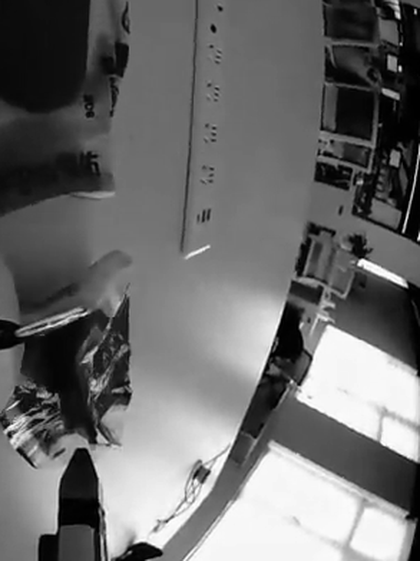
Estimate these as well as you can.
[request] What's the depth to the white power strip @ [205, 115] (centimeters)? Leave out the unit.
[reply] 25.3
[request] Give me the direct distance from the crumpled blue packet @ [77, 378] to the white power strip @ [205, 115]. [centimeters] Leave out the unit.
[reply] 24.2
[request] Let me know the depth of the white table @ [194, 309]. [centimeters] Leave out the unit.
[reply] 36.0
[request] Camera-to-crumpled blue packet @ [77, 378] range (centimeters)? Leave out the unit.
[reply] 14.4
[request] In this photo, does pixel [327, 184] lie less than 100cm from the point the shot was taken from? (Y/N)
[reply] N
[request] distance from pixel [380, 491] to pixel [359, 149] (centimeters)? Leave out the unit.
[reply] 272.3
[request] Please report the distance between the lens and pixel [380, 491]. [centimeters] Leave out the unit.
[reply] 191.5
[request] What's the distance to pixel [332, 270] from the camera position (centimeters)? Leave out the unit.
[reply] 285.0
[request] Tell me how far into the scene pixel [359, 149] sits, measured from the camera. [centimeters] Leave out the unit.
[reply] 183.0
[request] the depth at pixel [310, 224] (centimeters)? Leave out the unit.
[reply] 281.9
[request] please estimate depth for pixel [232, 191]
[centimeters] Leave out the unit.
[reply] 34.8
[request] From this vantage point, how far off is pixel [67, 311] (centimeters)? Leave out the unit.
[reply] 11.9
